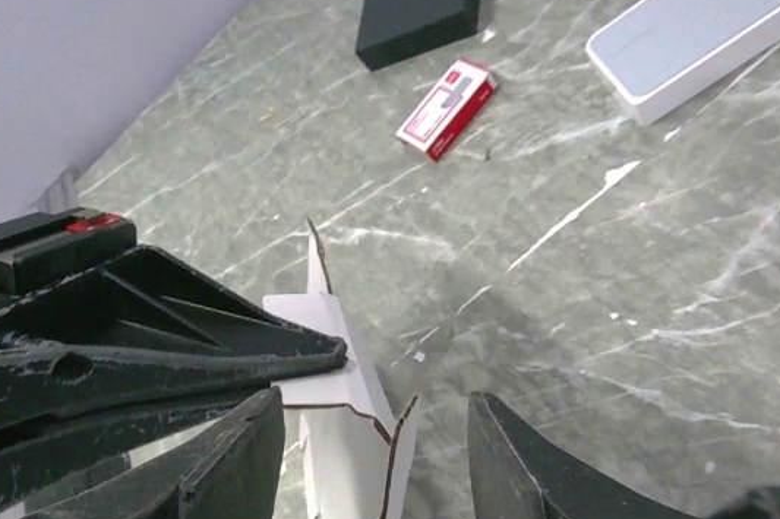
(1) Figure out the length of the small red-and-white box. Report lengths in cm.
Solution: roughly 7.3 cm
